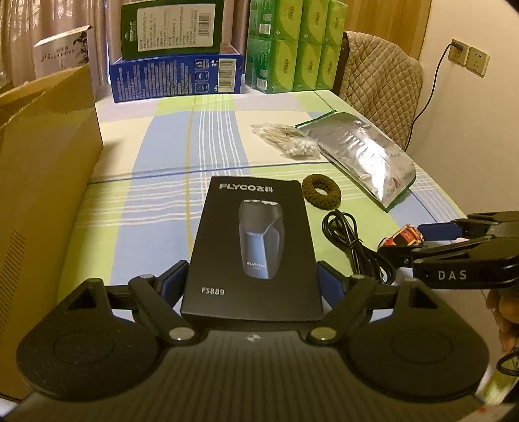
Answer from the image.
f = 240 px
The black FLYCO shaver box at pixel 253,266 measures 70 millimeters across.
Looking through the camera, the cardboard box at pixel 184,73 is about 428 millimeters away.
Measured point to point, the black FLYCO shaver box at pixel 253,266 and the silver foil bag at pixel 377,164 are 230 millimeters apart.
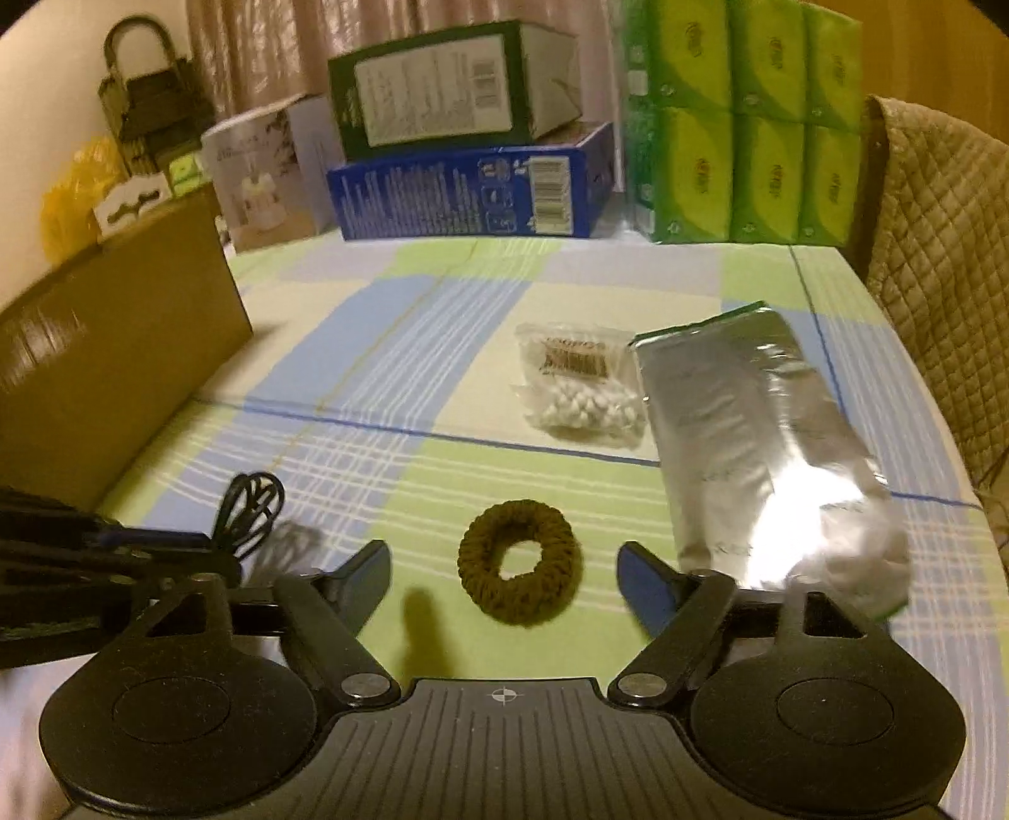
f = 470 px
The brown fuzzy scrunchie measures 45 millimeters across.
Looking through the camera, the cardboard box at pixel 492,84 is about 326 millimeters away.
Measured point to point, the silver foil pouch at pixel 775,491 and the cardboard box at pixel 492,84 are 388 millimeters apart.
